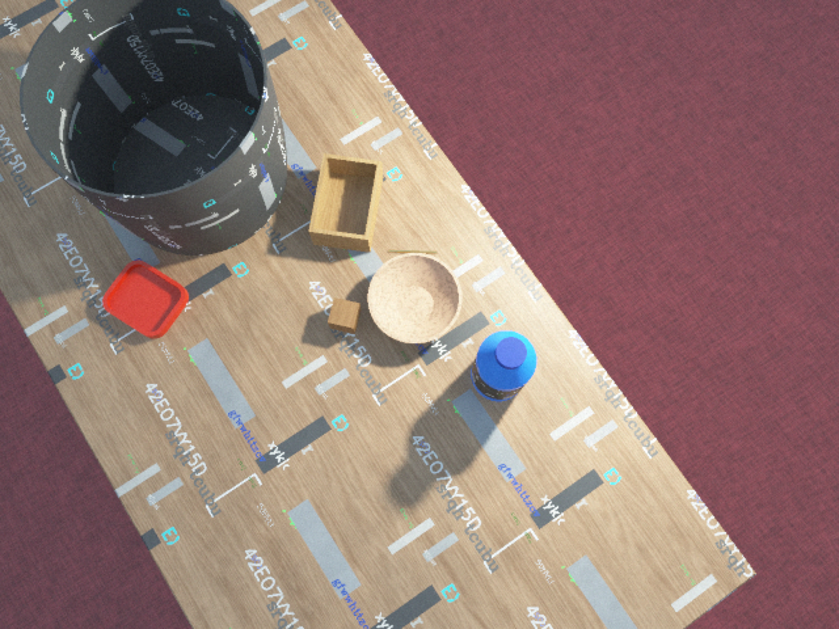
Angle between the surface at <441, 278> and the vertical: 44°
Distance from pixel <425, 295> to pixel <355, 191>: 15.1 centimeters
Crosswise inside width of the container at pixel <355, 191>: 5.8 centimeters
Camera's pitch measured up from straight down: 14°
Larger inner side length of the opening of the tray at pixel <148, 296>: 7.1 centimeters
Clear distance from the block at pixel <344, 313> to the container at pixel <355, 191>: 6.7 centimeters
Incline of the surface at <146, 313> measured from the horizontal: 0°
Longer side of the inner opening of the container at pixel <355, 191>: 8.7 centimeters
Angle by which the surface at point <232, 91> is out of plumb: 8°
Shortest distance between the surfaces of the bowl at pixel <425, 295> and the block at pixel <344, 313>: 1.0 centimeters
